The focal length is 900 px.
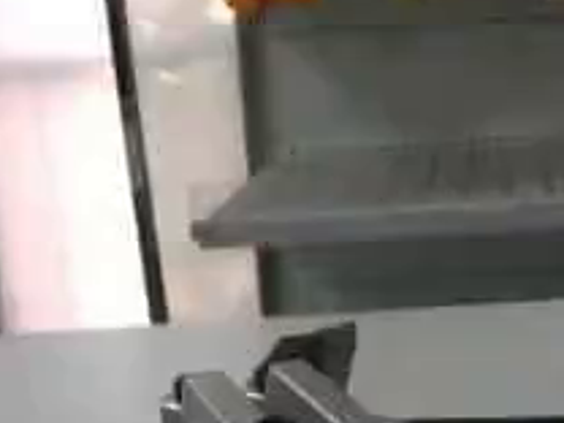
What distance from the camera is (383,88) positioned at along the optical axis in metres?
1.531

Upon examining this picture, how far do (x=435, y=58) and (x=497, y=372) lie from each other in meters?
1.039

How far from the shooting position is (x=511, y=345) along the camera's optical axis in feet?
1.842

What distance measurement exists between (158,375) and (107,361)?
0.169 feet

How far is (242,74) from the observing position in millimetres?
1576

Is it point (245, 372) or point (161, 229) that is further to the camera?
point (161, 229)

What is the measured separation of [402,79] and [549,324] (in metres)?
0.978

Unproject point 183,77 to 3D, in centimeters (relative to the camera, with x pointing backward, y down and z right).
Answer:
(-129.8, -18.5, -12.8)

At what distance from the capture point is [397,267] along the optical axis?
1573mm

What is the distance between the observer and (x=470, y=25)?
57.64 inches

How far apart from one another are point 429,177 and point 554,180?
0.192 meters

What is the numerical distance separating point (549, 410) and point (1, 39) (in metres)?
1.704

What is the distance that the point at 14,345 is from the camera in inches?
27.56

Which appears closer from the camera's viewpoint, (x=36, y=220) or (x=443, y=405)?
(x=443, y=405)

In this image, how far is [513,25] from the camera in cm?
144.4

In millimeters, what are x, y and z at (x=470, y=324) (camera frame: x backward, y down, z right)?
(-607, 77, 128)

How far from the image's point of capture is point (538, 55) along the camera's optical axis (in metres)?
1.445

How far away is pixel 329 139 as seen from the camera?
1.577 meters

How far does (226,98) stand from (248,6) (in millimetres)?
330

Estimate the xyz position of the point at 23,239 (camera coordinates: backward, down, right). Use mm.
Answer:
(-2058, 54, -513)

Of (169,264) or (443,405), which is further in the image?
(169,264)

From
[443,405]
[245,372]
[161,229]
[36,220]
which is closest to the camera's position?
[443,405]

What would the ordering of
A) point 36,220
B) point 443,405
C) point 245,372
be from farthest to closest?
point 36,220 → point 245,372 → point 443,405
